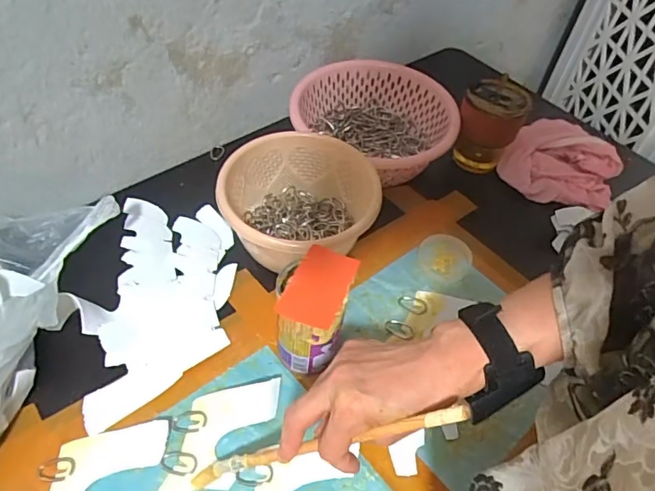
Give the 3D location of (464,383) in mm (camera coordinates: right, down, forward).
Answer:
(97, 98, 355)

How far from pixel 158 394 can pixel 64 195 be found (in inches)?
10.91

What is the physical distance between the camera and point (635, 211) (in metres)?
0.352

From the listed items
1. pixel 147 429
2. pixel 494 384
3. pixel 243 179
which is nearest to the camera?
pixel 494 384

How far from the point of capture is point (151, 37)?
0.554 m

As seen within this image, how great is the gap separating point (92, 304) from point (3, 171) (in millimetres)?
177

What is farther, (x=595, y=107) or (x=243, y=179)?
(x=595, y=107)

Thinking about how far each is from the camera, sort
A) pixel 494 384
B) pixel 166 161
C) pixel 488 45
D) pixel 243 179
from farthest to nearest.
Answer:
pixel 488 45, pixel 166 161, pixel 243 179, pixel 494 384

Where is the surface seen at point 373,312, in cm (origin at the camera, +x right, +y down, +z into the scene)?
(5.3, 7.6, 56.9)

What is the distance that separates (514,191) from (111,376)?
557mm

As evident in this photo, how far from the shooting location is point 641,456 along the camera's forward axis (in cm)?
21.6

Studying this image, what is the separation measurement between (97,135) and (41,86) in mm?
82

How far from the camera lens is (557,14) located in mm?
1087

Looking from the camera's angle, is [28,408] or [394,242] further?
[394,242]

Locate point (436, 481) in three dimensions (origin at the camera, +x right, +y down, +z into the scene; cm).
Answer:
(10.0, 21.7, 46.0)

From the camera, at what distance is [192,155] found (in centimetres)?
69.0

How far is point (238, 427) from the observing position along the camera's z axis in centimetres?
47.3

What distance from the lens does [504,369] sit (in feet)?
1.137

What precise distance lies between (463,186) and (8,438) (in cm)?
60.2

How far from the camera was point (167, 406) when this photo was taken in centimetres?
48.6

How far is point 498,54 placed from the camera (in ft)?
3.477

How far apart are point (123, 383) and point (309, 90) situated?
448 millimetres
